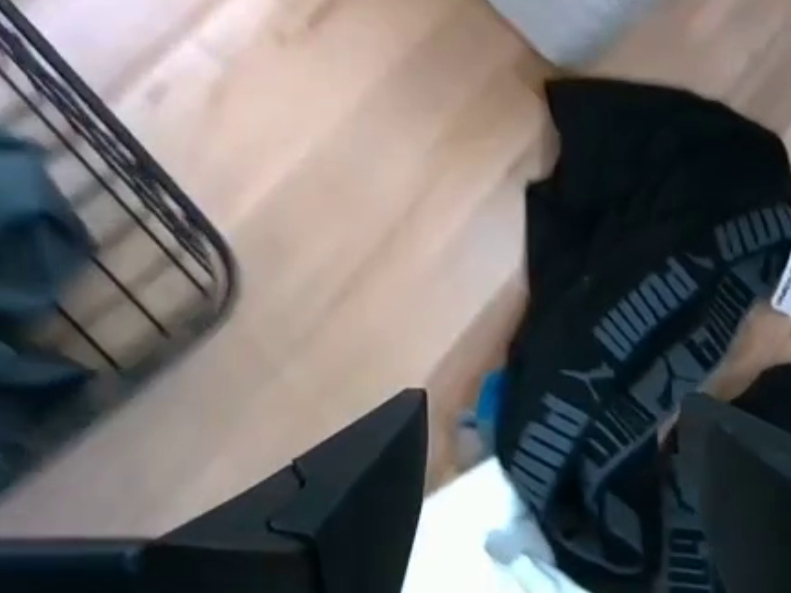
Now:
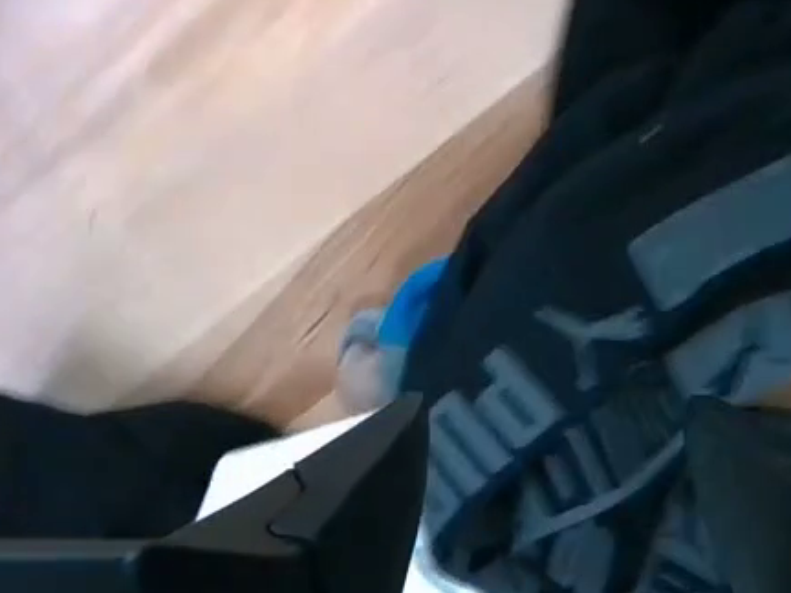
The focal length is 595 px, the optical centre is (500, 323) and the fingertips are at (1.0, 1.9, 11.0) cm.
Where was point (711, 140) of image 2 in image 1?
[614, 275]
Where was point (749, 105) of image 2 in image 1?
[627, 255]
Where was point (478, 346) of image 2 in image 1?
[536, 394]
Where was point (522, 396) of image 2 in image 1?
[567, 412]
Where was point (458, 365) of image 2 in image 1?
[527, 408]
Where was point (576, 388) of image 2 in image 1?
[594, 400]
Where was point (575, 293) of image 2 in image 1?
[572, 362]
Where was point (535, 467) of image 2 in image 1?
[583, 451]
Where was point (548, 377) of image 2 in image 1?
[575, 402]
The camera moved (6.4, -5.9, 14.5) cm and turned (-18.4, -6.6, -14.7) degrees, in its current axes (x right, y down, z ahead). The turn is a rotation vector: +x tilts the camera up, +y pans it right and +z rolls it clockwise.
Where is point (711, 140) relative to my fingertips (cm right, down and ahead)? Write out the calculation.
Match in image 1: (614, 275)
Lens distortion: small, but the point shifts too little to triangulate reliably
Depth ~ 17.2 cm
Right of the camera = (x - centre x) * depth / focal length = (711 - 500) * 17.2 / 595 = 6.1 cm
Down from the camera = (y - centre y) * depth / focal length = (140 - 323) * 17.2 / 595 = -5.3 cm
From the fingertips = (right, down, depth) - fingertips = (6.1, -5.3, 17.2) - (1.0, 1.9, 11.0) = (5.1, -7.2, 6.2) cm
Would closing now pinch that exact spot? no
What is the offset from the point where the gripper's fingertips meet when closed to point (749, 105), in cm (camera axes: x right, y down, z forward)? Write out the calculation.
Match in image 1: (627, 255)
Lens distortion: small, but the point shifts too little to triangulate reliably
Depth ~ 17.0 cm
Right of the camera = (x - centre x) * depth / focal length = (749 - 500) * 17.0 / 595 = 7.1 cm
Down from the camera = (y - centre y) * depth / focal length = (105 - 323) * 17.0 / 595 = -6.2 cm
From the fingertips = (right, down, depth) - fingertips = (7.1, -6.2, 17.0) - (1.0, 1.9, 11.0) = (6.1, -8.1, 6.0) cm
Would closing now pinch that exact spot? no
